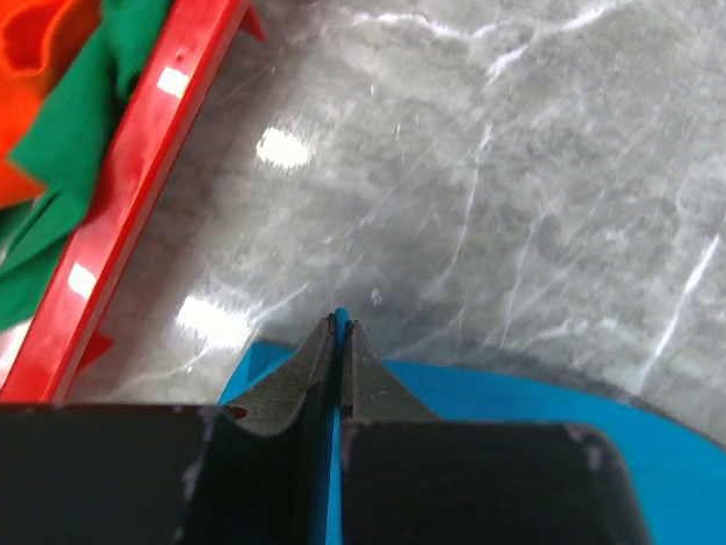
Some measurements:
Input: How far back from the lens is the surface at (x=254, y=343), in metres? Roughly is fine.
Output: Approx. 0.22 m
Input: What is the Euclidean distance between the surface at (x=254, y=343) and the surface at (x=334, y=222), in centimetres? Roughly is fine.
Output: Approx. 7 cm
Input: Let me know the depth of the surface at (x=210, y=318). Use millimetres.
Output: Approx. 213 mm
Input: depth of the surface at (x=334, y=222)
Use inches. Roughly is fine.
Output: Approx. 8 in
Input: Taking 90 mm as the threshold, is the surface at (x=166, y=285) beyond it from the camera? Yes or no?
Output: Yes
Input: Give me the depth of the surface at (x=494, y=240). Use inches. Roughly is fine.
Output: Approx. 9 in
